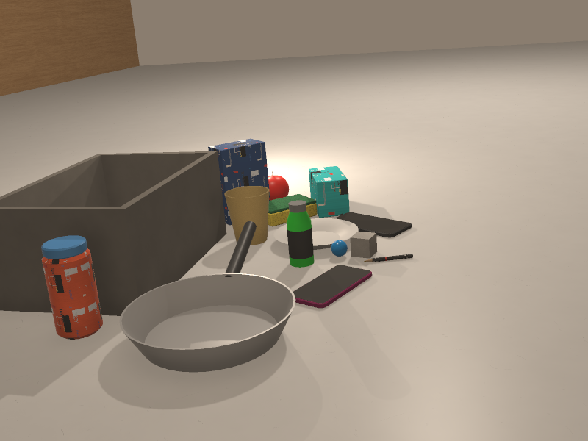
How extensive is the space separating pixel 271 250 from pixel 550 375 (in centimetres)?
59.6

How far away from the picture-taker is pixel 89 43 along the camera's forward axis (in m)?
5.37

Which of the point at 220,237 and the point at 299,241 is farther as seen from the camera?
the point at 220,237

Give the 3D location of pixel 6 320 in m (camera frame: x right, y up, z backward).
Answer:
(-0.446, -0.154, -1.056)

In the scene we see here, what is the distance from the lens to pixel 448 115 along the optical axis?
2.48 metres

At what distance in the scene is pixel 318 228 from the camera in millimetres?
1340

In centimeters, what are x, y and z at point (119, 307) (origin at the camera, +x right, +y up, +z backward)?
(-26.4, -13.2, -103.3)

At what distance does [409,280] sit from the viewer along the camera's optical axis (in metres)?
1.08

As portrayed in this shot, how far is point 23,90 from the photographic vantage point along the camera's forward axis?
183.44 inches

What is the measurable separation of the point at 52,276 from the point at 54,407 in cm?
20.3

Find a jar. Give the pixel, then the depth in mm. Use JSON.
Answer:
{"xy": [71, 287], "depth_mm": 944}

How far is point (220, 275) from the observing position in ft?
3.43

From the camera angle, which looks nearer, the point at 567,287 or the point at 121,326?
the point at 121,326

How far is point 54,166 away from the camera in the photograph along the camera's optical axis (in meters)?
2.15

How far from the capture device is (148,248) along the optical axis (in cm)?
104.8

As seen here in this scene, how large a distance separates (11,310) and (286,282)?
0.44 meters

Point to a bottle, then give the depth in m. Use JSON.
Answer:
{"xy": [299, 235], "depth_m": 1.152}

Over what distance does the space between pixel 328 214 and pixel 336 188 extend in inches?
2.32

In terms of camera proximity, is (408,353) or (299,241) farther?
(299,241)
